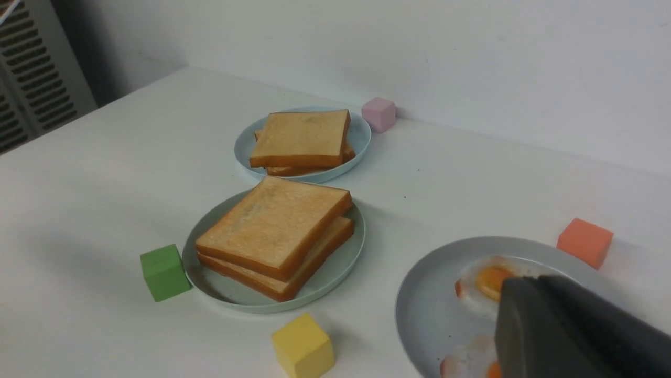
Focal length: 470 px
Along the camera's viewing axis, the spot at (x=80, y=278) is 49.9 cm out.
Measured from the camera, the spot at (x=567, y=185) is 54.0 cm away.
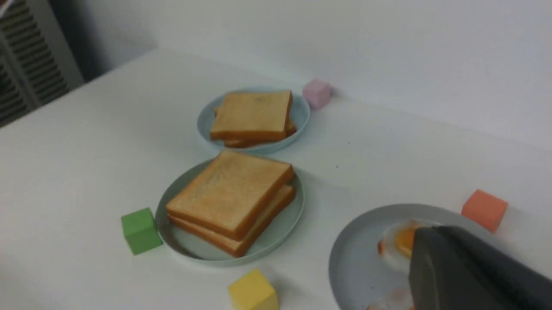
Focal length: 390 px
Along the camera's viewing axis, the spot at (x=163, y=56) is 90.4 cm out.
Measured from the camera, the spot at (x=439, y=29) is 52.6 cm away.
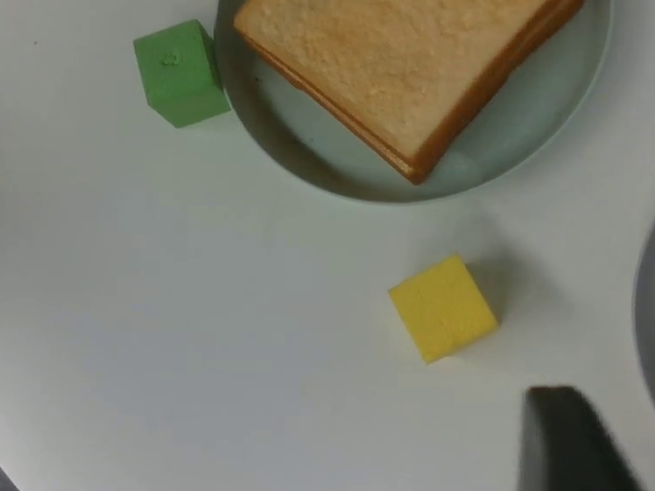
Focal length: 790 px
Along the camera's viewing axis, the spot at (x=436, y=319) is 33.2 cm out.
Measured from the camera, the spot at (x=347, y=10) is 35.9 cm away.
